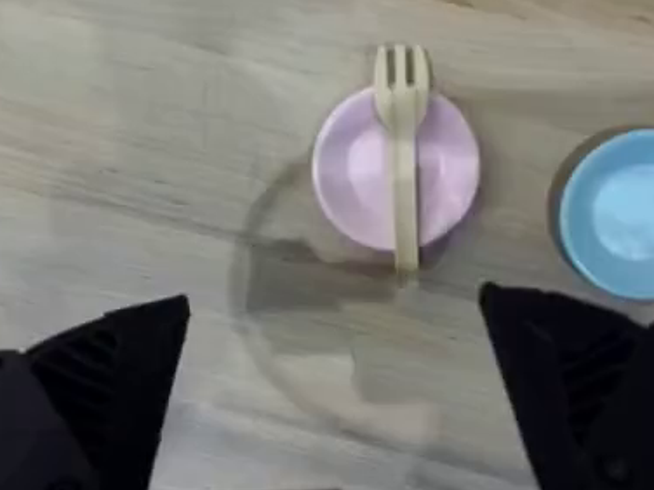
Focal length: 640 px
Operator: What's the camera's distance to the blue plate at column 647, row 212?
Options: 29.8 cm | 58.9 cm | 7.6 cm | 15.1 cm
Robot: 29.8 cm
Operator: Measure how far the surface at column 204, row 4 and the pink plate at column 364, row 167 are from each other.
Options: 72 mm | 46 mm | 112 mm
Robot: 112 mm
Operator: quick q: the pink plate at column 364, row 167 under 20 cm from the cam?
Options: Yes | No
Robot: No
